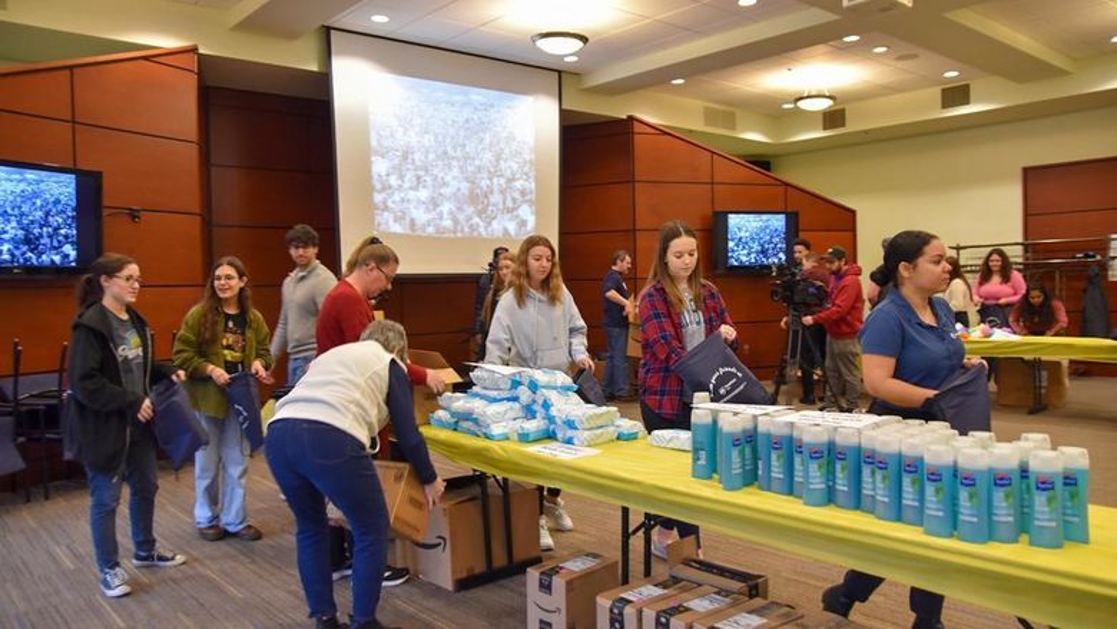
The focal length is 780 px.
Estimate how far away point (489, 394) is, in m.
2.861
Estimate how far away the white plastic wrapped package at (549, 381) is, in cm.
285.0
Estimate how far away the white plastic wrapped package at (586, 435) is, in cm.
259.0
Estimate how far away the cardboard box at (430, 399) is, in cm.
315.8
